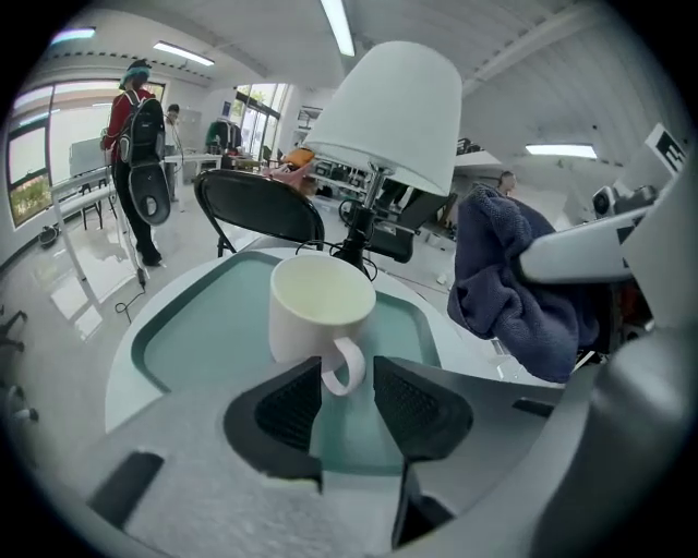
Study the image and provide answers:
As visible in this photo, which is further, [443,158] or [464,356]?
[464,356]

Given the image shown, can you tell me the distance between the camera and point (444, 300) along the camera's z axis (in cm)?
174.5

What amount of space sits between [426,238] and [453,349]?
374.1 centimetres

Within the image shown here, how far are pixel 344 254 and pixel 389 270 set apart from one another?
66.54 inches

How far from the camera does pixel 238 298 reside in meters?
0.198

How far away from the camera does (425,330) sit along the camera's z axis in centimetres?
24.5

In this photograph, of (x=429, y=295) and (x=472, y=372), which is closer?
(x=472, y=372)

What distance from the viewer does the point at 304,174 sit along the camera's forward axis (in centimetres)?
253.3

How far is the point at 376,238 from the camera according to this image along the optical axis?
126.0 cm

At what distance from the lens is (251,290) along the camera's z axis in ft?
0.707

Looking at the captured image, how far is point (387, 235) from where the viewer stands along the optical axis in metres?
1.396

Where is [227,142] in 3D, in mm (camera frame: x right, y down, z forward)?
(-2887, -3252, 2741)

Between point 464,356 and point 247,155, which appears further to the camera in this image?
point 247,155

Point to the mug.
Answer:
(321, 305)

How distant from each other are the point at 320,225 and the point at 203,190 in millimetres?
376

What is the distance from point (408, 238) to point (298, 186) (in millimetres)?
2330

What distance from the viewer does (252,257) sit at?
0.261m

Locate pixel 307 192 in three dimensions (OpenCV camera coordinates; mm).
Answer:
(-771, -1607, 2857)
